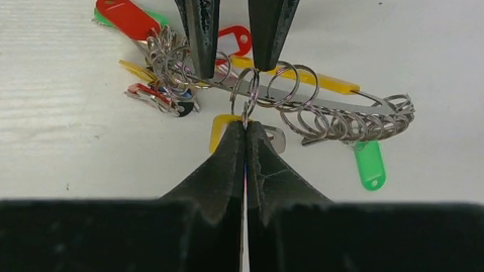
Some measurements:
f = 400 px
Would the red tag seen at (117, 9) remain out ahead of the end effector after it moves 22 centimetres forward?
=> no
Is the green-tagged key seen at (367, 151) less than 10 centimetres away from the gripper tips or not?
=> no
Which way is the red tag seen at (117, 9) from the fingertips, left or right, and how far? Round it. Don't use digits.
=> eight centimetres to the left
